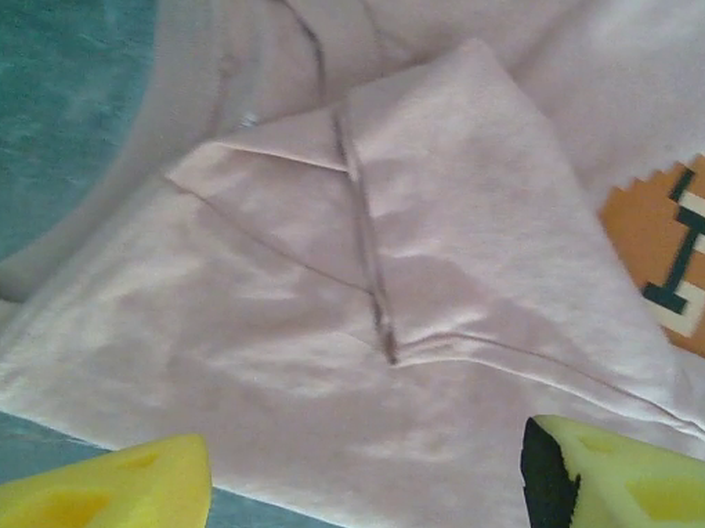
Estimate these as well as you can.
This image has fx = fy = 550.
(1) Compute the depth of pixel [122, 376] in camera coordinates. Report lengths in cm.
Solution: 20.8 centimeters
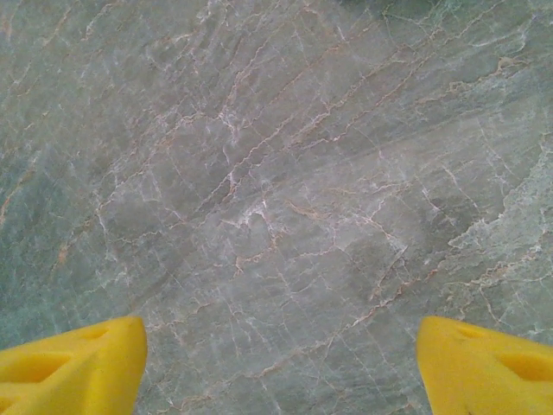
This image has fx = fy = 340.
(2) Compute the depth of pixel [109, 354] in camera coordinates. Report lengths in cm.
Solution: 7.5 centimeters
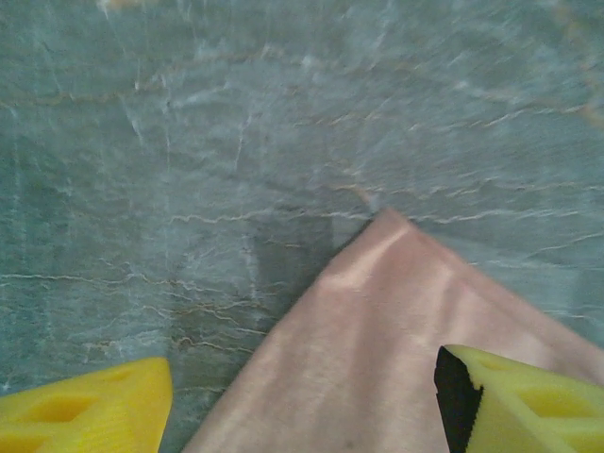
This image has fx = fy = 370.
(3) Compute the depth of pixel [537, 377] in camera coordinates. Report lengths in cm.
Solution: 6.7 centimeters
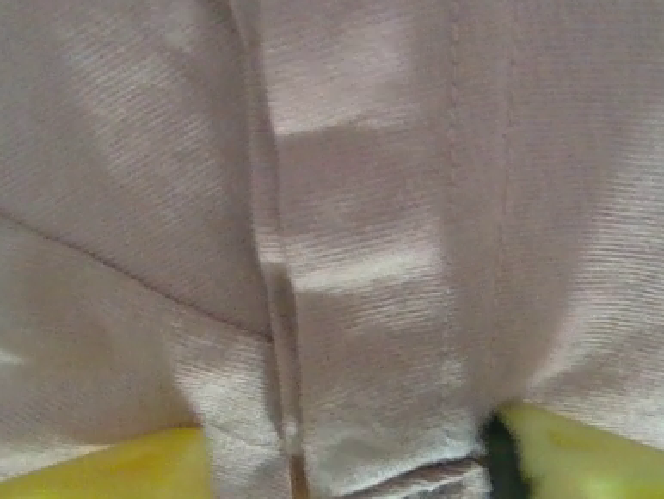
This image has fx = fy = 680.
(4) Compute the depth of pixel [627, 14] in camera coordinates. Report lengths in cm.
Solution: 8.4 centimeters
